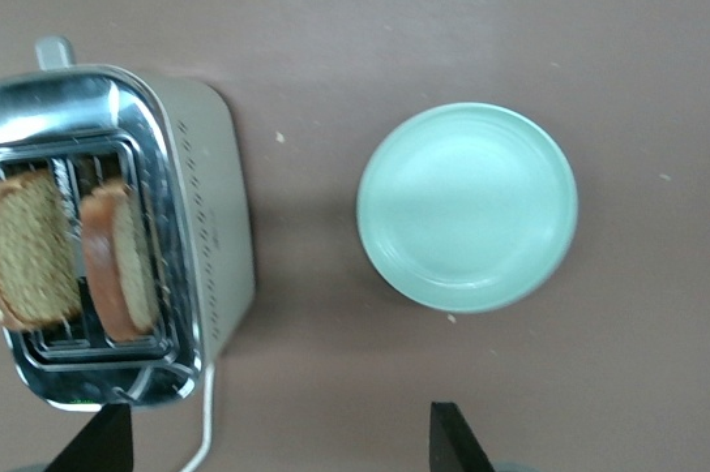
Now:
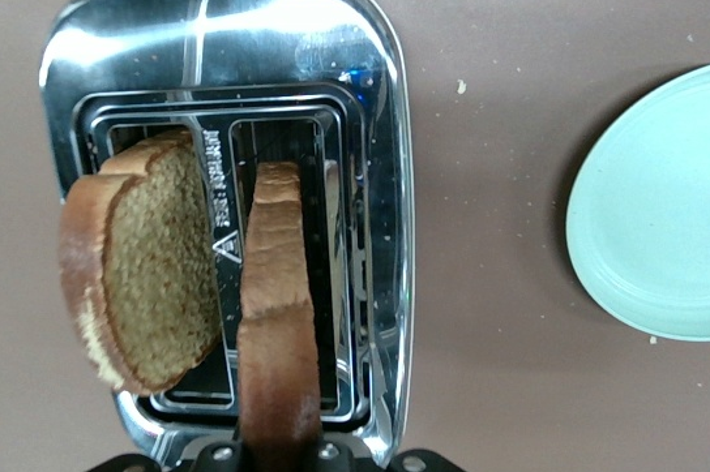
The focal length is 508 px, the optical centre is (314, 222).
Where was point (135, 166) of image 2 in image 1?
[13, 182]
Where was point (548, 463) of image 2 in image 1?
[397, 434]
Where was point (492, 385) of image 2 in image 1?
[341, 367]
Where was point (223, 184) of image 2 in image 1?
[68, 192]
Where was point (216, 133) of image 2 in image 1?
[61, 161]
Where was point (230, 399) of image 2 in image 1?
[88, 342]
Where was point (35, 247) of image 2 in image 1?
out of view
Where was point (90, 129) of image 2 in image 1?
out of view
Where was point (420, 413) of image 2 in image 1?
[290, 398]
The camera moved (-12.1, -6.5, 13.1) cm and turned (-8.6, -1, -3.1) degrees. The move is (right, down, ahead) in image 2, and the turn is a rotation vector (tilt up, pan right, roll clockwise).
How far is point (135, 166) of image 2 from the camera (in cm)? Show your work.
Match in image 1: (13, 182)
Lens distortion: small
Corrected for the turn = (13, 182) rotated by (8.6, 1, 3.1) degrees = (22, 88)
Disparity in x = 22 - 135 = -113 px
Pixels from centre = 22 - 314 = -292 px
Depth = (focal length * move right - pixels from centre * move ahead) / disparity = (508 * (-12.1) - (-292) * 13.1) / (-113) = (-6146.8 - (-3825.2)) / (-113) = -2321.6 / (-113) = 20.5 cm
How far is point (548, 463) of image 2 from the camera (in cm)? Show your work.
Match in image 1: (397, 434)
Lens distortion: small
Corrected for the turn = (397, 434) rotated by (8.6, 1, 3.1) degrees = (393, 354)
Disparity in x = 393 - 548 = -155 px
Pixels from centre = 393 - 314 = 79 px
Depth = (focal length * move right - pixels from centre * move ahead) / disparity = (508 * (-12.1) - 79 * 13.1) / (-155) = (-6146.8 - 1034.9) / (-155) = -7181.7 / (-155) = 46.3 cm
